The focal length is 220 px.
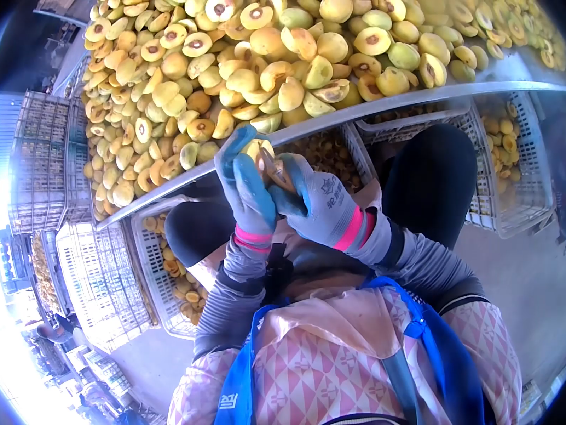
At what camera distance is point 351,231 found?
0.247 metres

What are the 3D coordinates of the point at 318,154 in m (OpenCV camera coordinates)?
(0.127, -0.205, 0.741)

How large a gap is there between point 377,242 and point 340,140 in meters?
0.552

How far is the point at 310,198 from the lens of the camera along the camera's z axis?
0.236 m

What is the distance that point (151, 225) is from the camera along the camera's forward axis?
790 mm

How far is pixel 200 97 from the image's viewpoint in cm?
41.8

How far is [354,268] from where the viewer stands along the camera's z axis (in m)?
0.344

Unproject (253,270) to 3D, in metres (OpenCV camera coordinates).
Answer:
(-0.042, 0.082, 0.298)

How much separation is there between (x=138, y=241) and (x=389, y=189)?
88.1 cm

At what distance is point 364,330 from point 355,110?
1.034 feet

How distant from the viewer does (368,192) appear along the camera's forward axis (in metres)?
0.466

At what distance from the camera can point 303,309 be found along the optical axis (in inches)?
10.29

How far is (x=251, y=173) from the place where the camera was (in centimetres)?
23.0

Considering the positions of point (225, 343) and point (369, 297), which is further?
point (225, 343)

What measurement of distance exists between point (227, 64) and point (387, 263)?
43.0 centimetres

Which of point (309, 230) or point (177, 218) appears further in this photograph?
point (177, 218)

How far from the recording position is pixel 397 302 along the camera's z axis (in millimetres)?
218

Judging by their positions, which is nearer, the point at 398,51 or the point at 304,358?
the point at 304,358

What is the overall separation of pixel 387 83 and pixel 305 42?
0.493ft

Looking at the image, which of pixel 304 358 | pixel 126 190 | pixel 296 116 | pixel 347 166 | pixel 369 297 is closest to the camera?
pixel 304 358

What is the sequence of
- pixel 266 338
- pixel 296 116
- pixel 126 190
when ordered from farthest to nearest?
pixel 126 190, pixel 296 116, pixel 266 338

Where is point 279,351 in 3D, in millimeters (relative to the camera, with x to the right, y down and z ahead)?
(-3, 155, 207)

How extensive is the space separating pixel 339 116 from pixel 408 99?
128mm
